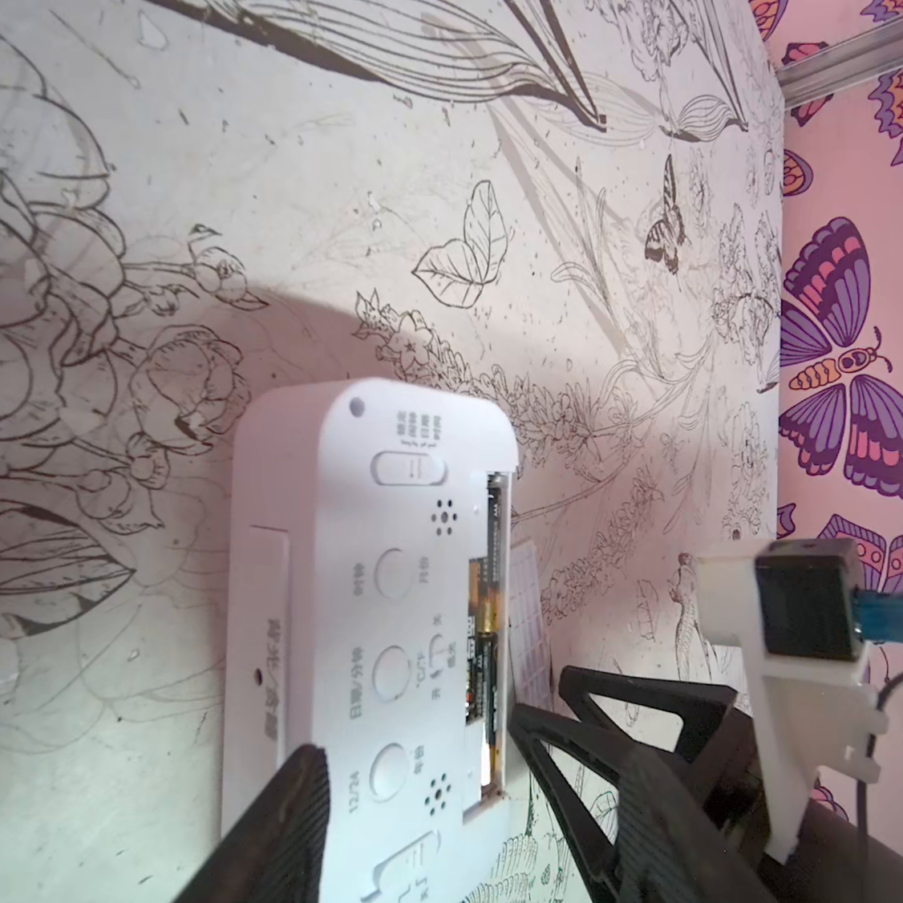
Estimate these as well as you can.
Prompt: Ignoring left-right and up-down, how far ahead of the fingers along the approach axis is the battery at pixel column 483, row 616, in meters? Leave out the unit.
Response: 0.061

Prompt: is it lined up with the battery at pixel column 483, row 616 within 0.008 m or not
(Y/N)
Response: N.

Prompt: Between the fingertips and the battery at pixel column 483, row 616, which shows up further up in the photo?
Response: The battery at pixel column 483, row 616.

